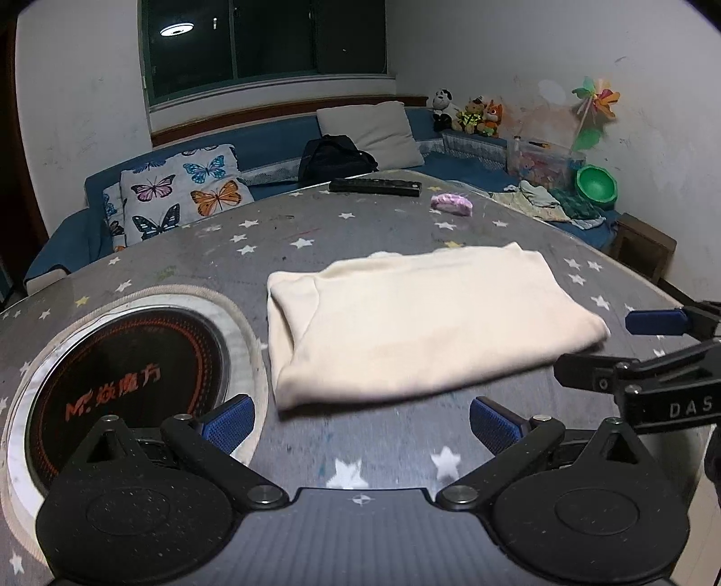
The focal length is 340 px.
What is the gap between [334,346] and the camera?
22.1 centimetres

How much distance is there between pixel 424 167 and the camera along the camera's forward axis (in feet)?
6.119

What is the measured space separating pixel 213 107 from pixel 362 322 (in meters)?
2.332

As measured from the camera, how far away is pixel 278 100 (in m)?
2.001

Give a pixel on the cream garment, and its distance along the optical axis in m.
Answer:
(418,324), 0.240 m

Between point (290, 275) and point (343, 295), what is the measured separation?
0.069 metres

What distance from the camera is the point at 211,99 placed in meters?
1.749

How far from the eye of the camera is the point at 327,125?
1.678 m

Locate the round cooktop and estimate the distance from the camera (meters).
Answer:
(121,364), 0.254 meters

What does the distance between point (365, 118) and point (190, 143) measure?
101.3cm

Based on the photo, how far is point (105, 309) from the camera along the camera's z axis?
0.319m

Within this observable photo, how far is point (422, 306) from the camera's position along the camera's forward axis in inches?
10.02

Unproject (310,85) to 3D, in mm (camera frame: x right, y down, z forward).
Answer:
(-399, -1751, 2075)

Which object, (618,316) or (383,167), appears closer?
(618,316)

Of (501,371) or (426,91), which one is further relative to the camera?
(426,91)

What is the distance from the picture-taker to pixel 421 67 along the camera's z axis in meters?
2.108

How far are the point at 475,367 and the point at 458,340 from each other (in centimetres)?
2.4

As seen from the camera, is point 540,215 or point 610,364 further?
point 540,215

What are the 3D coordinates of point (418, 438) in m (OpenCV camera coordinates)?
(0.034, 0.075, 0.195)
